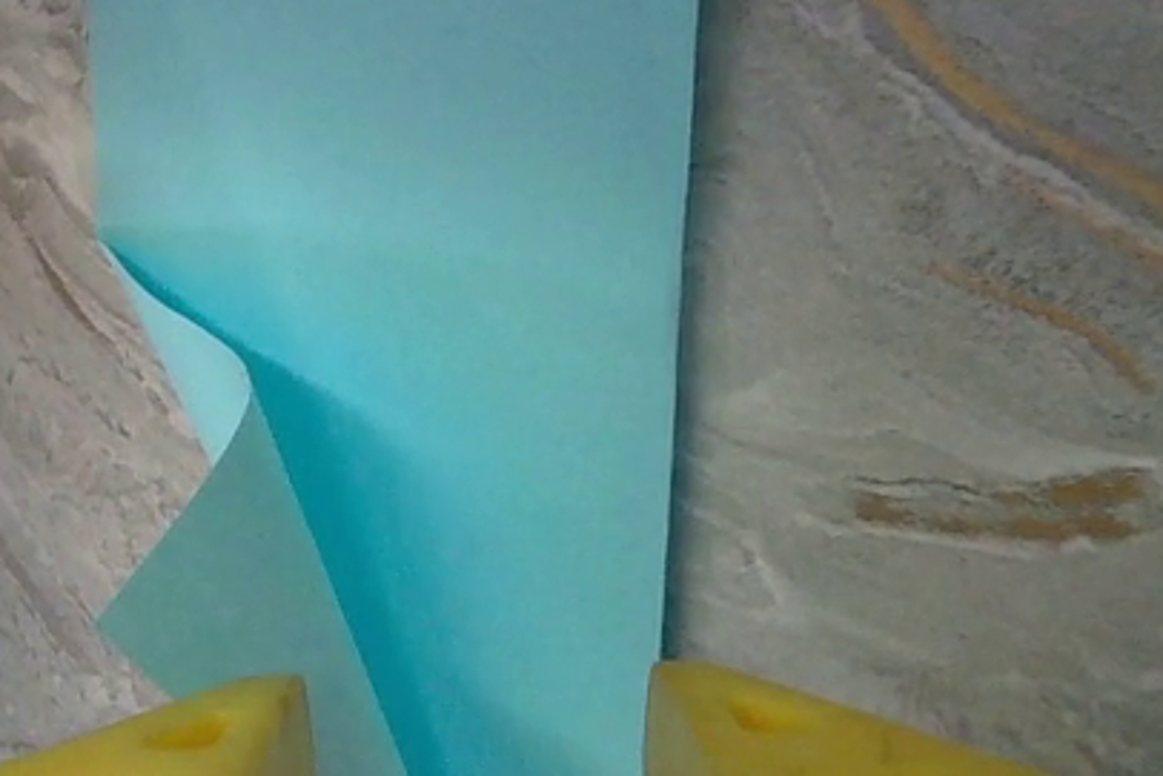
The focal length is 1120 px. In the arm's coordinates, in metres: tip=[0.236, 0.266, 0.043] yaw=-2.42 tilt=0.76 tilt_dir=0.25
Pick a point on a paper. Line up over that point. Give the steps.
Paper: pixel (408, 187)
Where the gripper would land: (651, 619)
Gap right in the picture ≈ -0.029 m
Gap up in the picture ≈ 0.044 m
Picture right, in the arm's axes = (cos(yaw), sin(yaw)) = (cos(-2.42), sin(-2.42)) = (-0.751, -0.661)
Picture up, in the arm's axes = (-sin(yaw), cos(yaw)) = (0.661, -0.751)
Move = gap right × picture right + gap up × picture up = -0.029 × (-0.751, -0.661) + 0.044 × (0.661, -0.751) = (0.051, -0.014) m
New position = tip + move = (0.236, 0.266) + (0.051, -0.014) = (0.287, 0.252) m
Distance to move = √(0.051² + (-0.014)²) = 0.053 m
Lined up already (within 0.02 m)? 0.053 ≥ 0.02, so no
